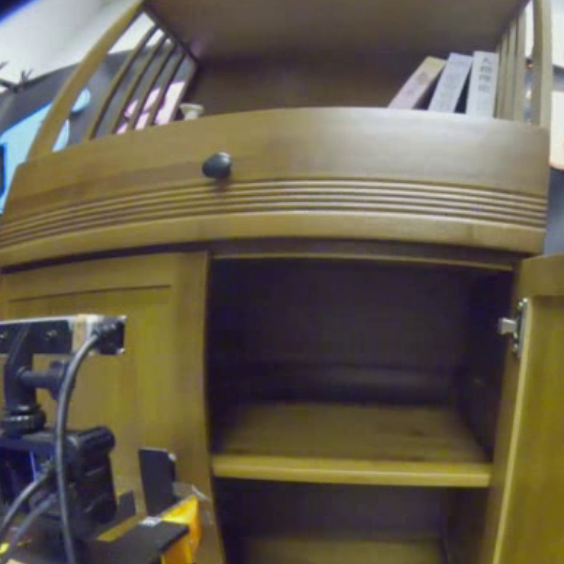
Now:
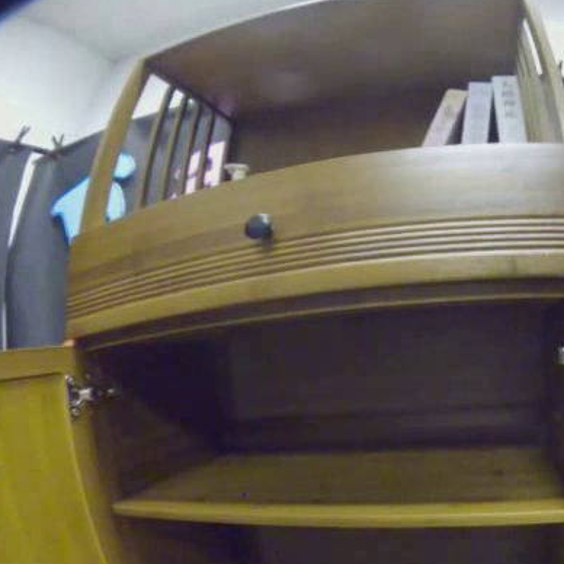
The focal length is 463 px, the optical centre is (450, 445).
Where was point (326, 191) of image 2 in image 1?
[290, 139]
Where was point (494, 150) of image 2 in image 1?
[468, 121]
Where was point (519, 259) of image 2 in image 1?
[476, 229]
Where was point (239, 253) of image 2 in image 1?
[190, 190]
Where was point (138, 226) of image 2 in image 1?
[88, 156]
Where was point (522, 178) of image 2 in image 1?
[494, 152]
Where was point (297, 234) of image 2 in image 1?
[254, 178]
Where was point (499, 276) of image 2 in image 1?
[453, 243]
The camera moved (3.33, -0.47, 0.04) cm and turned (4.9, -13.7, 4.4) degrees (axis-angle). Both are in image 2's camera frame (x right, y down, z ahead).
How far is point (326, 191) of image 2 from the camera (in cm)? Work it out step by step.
In image 1: (290, 139)
Lens distortion: too large to triangulate
Depth ≈ 33.7 cm
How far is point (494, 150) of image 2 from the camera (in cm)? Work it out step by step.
In image 1: (468, 121)
Lens distortion: too large to triangulate
Depth ≈ 32.1 cm
